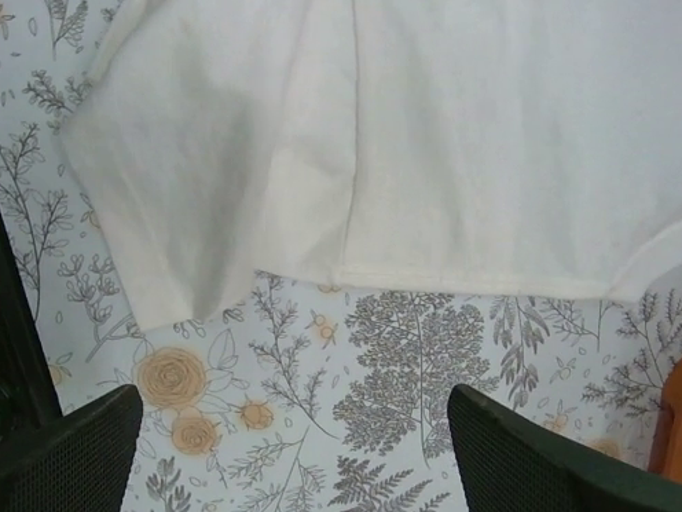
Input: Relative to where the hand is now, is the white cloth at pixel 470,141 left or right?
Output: right
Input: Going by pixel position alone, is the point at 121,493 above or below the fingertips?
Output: below
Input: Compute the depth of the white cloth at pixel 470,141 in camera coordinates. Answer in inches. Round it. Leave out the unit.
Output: 11
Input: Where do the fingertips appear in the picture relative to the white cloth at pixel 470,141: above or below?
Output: below
